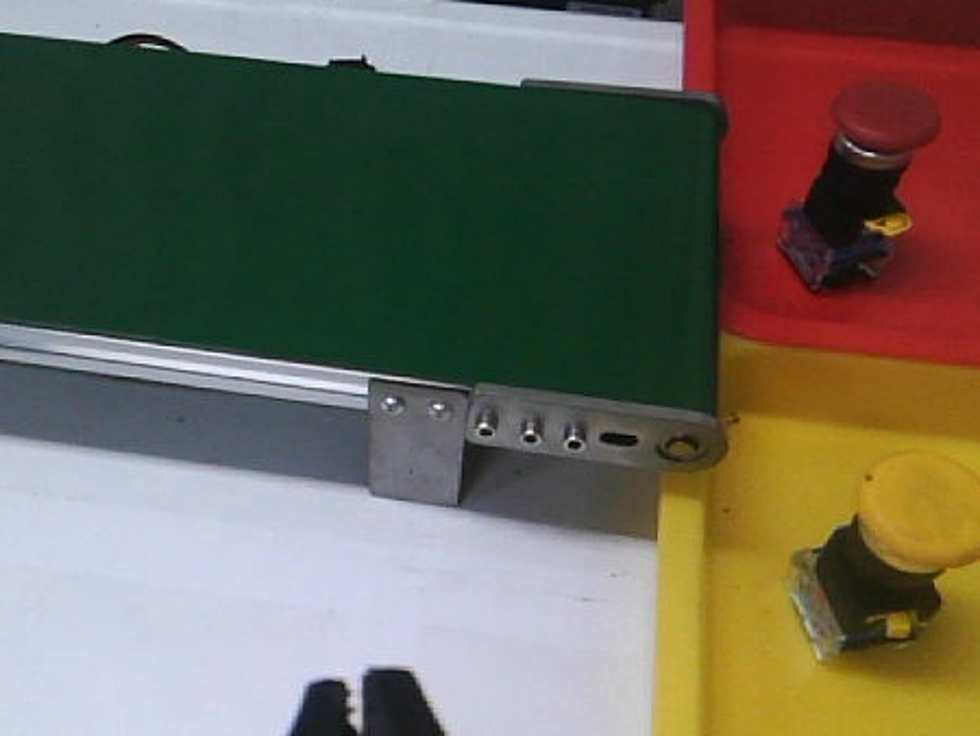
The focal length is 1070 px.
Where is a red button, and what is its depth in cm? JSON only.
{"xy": [883, 116], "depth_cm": 39.4}
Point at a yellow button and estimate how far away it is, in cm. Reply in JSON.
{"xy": [926, 512], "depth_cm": 30.4}
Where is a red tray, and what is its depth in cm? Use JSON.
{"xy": [776, 40], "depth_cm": 54.5}
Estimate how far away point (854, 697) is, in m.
0.353
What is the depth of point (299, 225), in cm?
38.4
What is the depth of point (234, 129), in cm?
41.2
